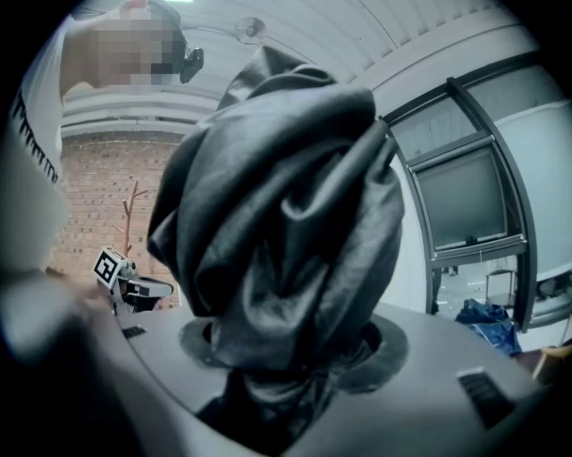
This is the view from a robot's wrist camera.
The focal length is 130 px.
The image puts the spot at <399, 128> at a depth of 1.029m.
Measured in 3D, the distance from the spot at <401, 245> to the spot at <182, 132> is 2.235m.
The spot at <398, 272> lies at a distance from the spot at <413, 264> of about 0.125m.
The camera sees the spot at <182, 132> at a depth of 1.016m.
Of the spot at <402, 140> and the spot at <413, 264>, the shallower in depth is the spot at <413, 264>.
